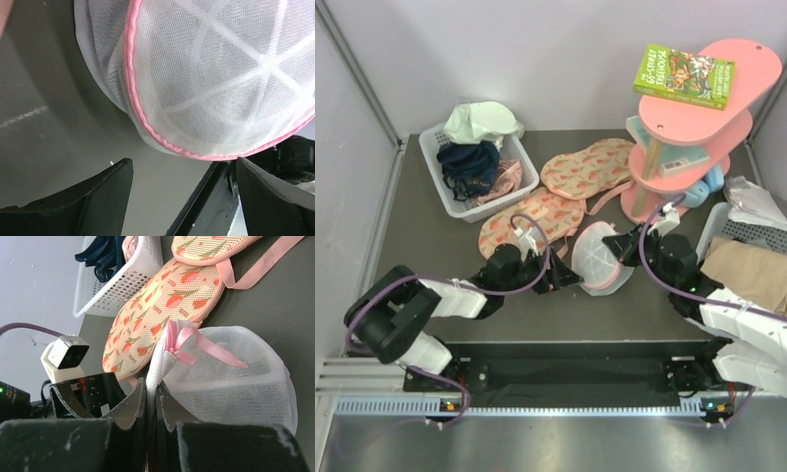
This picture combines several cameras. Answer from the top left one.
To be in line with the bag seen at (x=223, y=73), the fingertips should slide two centimetres to the right.
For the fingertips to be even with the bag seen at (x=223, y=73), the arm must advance three centimetres.
